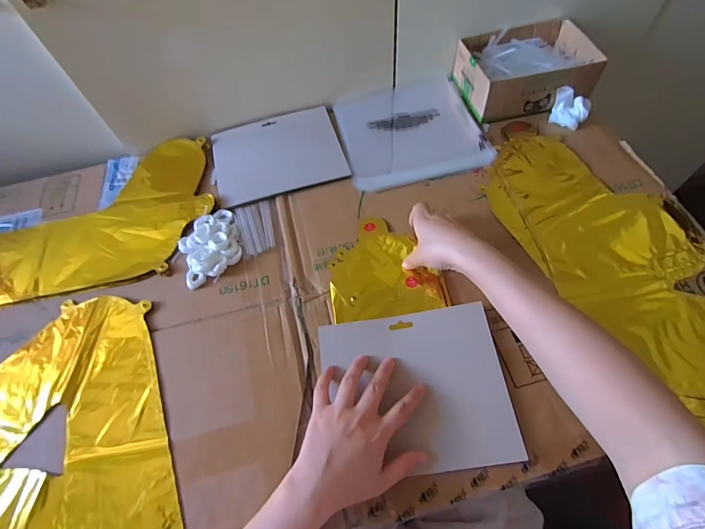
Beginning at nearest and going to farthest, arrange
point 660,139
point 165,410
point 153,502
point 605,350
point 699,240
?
point 605,350 → point 153,502 → point 165,410 → point 699,240 → point 660,139

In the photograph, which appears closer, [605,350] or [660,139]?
[605,350]

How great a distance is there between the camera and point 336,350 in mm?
434

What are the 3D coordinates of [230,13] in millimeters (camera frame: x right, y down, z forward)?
(-185, -381, 574)

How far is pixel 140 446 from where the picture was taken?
396mm

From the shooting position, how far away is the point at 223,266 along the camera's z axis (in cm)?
48.7

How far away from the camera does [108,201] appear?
1.903 feet

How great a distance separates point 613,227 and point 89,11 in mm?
717

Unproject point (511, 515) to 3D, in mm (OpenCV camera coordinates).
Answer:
(190, 300, 452)

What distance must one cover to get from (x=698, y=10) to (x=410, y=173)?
1047mm

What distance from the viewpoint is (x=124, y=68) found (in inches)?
20.75

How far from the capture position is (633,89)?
1066 millimetres

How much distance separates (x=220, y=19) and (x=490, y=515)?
76.7 cm

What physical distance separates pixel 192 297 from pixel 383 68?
0.493 metres

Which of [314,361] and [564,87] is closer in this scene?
[314,361]

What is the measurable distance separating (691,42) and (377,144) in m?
1.047

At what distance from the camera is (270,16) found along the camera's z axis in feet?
1.964

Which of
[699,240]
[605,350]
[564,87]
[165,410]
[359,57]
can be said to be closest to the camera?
[605,350]

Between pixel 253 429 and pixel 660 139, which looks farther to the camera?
pixel 660 139

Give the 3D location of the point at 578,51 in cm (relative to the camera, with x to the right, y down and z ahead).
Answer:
(35.6, -33.6, 59.5)

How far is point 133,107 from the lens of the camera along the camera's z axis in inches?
22.09

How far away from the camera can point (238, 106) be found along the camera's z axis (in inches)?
25.04

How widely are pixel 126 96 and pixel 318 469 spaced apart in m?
0.562
